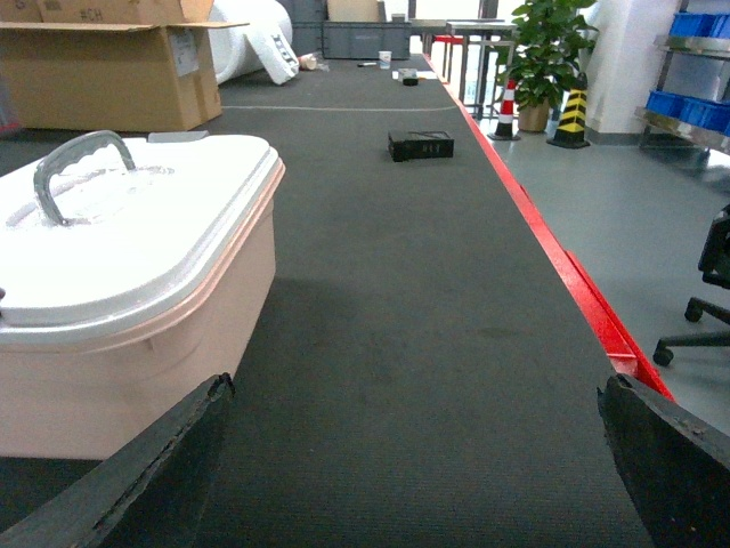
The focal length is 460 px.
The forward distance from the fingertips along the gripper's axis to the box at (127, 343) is 0.111 m.
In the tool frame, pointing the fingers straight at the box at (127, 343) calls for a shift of 0.138 m left and 0.075 m down.
